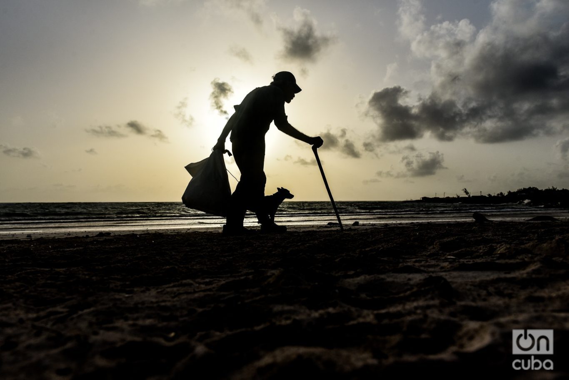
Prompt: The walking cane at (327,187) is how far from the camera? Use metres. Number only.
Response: 4.036

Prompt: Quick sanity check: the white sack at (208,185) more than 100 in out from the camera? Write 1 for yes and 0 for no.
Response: 1

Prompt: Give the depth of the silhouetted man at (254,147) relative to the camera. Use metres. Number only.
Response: 3.621

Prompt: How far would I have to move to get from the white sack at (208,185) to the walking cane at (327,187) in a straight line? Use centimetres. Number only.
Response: 128.7

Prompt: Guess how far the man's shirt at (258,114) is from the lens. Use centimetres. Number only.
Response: 356.7

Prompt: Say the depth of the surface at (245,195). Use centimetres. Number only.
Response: 361.6

